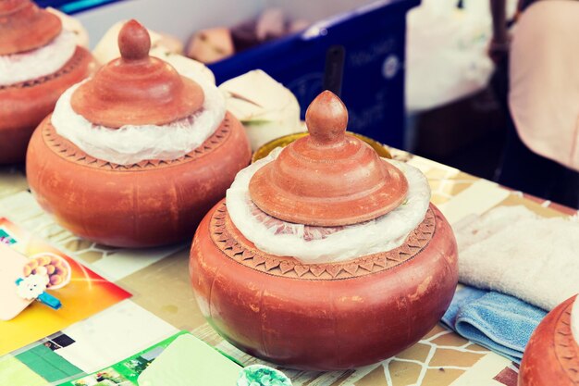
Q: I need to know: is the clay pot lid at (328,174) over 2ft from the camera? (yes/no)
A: Yes.
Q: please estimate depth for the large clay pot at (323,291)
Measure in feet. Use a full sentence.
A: From where the picture was taken, the large clay pot at (323,291) is about 4.0ft away.
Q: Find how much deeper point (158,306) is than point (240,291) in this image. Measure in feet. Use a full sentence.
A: With point (240,291) set to zero depth, point (158,306) sits at 0.6ft.
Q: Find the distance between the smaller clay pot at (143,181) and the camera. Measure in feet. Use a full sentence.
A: From the viewpoint of this photo, the smaller clay pot at (143,181) is 4.7ft away.
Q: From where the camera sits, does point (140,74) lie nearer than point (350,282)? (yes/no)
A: No.
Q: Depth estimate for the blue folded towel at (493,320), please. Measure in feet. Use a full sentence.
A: The blue folded towel at (493,320) sits 4.5ft from the camera.
